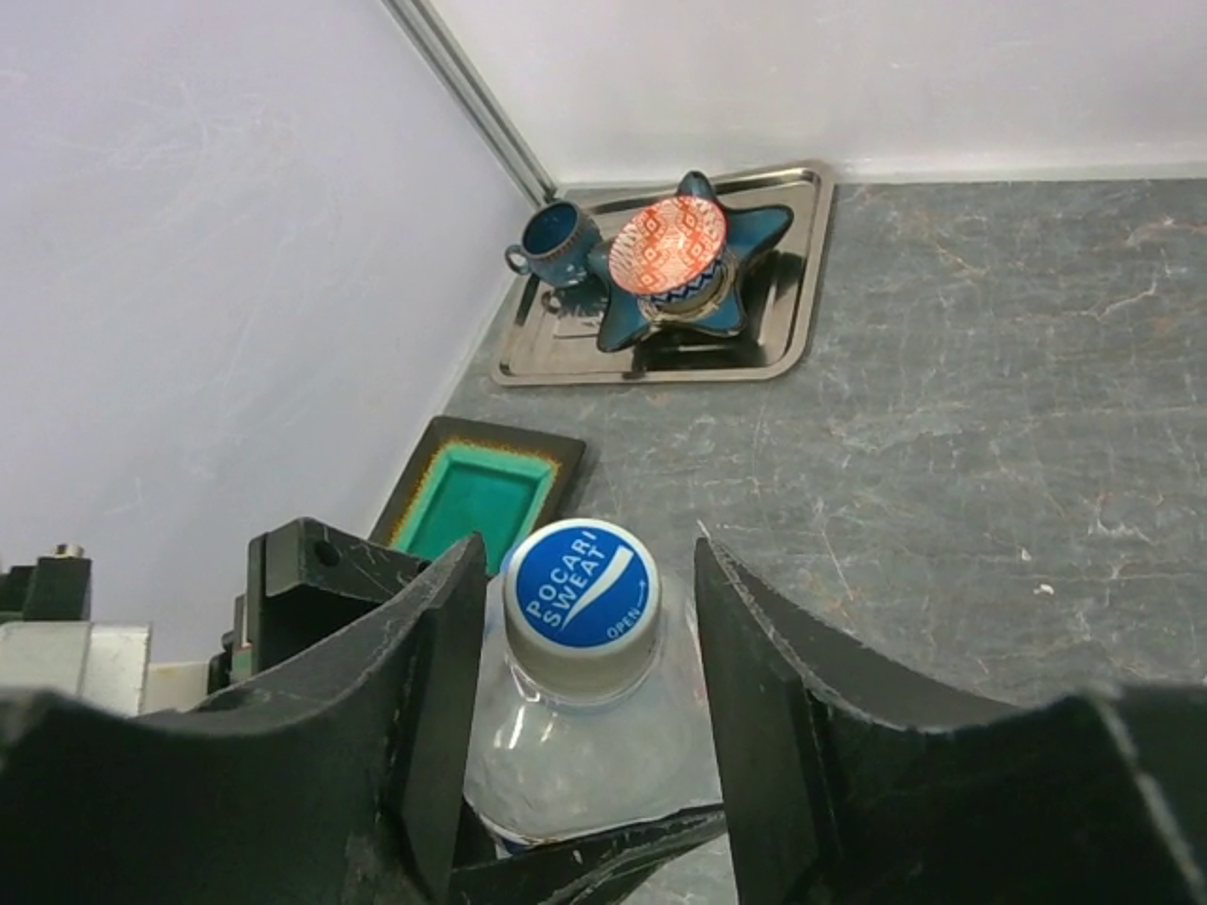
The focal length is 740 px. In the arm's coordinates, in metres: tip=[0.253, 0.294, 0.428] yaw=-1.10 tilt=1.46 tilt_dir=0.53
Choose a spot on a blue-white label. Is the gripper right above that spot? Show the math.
Blue-white label: at (585, 579)
Where the gripper would land: (590, 556)
Error right in the picture ~ 0.001 m
Error up in the picture ~ -0.006 m
Picture right, in the arm's axes = (cos(yaw), sin(yaw)) = (cos(-1.10), sin(-1.10)) = (0.454, -0.891)
Picture up, in the arm's axes = (-sin(yaw), cos(yaw)) = (0.891, 0.454)
Move = error right * picture right + error up * picture up = 0.001 * (0.454, -0.891) + (-0.006) * (0.891, 0.454) = (-0.005, -0.004) m
Goal = tip + move = (0.253, 0.294) + (-0.005, -0.004) = (0.248, 0.290) m
Distance to move = sqrt((-0.005)**2 + (-0.004)**2) = 0.006 m
Lined up (within 0.02 m)? 0.006 < 0.02, so yes
